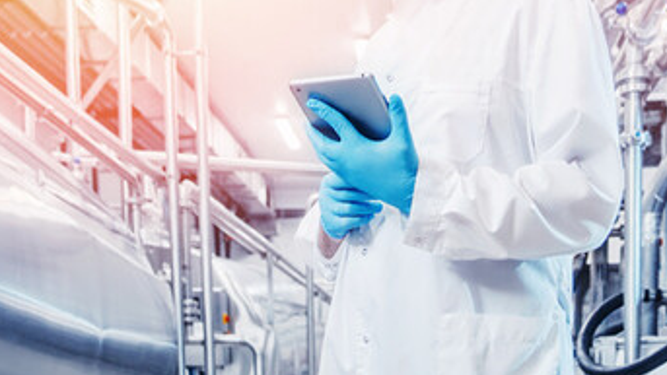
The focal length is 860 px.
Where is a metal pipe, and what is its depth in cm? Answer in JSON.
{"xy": [175, 249], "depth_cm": 199.2}
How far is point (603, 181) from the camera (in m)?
1.278
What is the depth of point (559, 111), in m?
1.268
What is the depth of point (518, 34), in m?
1.344
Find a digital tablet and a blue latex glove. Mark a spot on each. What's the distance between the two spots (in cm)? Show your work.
Digital tablet: pixel (347, 102), depth ≈ 132.4 cm
Blue latex glove: pixel (370, 154), depth ≈ 131.8 cm
Offset in the image plane ≈ 8.9 cm
Depth offset = 132.4 − 131.8 = 0.6 cm
Total distance = √(offset in the image plane² + depth offset²) = √(8.9² + 0.6²) = 8.9 cm
